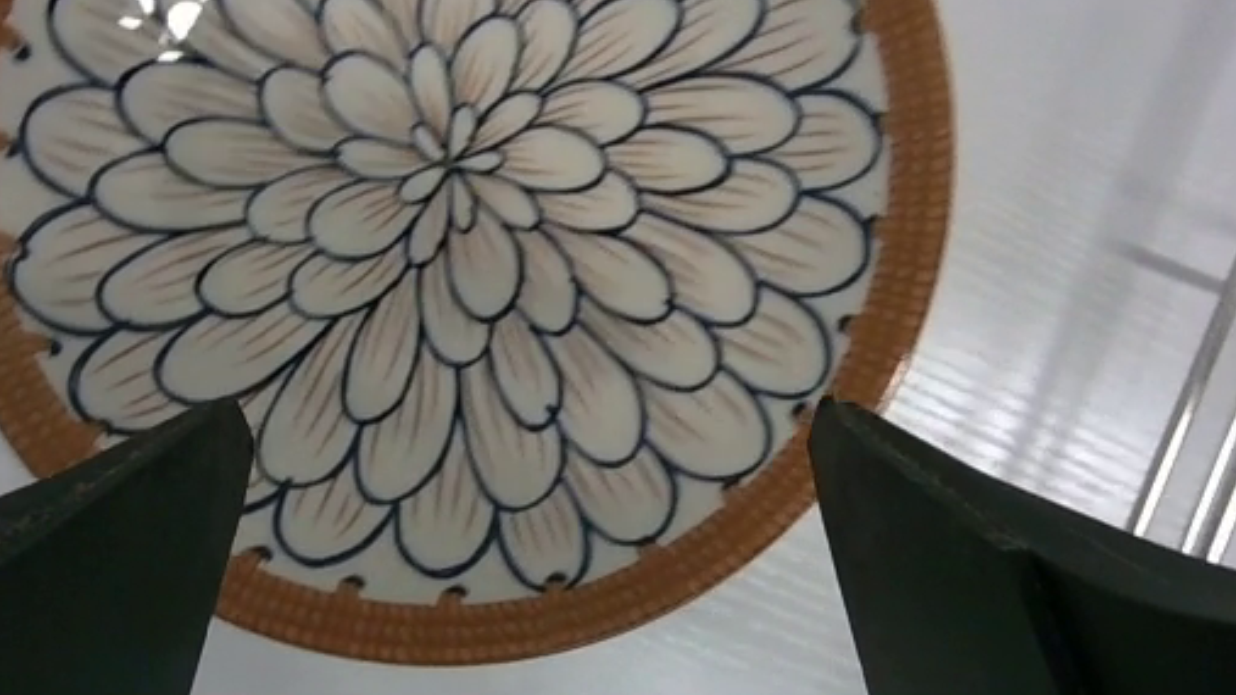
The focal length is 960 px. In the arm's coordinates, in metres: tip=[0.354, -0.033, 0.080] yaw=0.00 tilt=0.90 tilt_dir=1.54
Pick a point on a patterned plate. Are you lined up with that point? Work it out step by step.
Patterned plate: at (437, 169)
Going straight down, the gripper lands at: (527, 393)
Gap right in the picture ≈ -0.019 m
Gap up in the picture ≈ 0.051 m
Picture right, in the arm's axes = (cos(yaw), sin(yaw)) = (cos(0.00), sin(0.00)) = (1.000, 0.000)
Picture up, in the arm's axes = (-sin(yaw), cos(yaw)) = (0.000, 1.000)
Move = gap right × picture right + gap up × picture up = -0.019 × (1.000, 0.000) + 0.051 × (0.000, 1.000) = (-0.019, 0.051) m
Goal = tip + move = (0.354, -0.033) + (-0.019, 0.051) = (0.335, 0.018) m
Distance to move = √((-0.019)² + 0.051²) = 0.054 m
Lined up (within 0.02 m)? 0.054 ≥ 0.02, so no
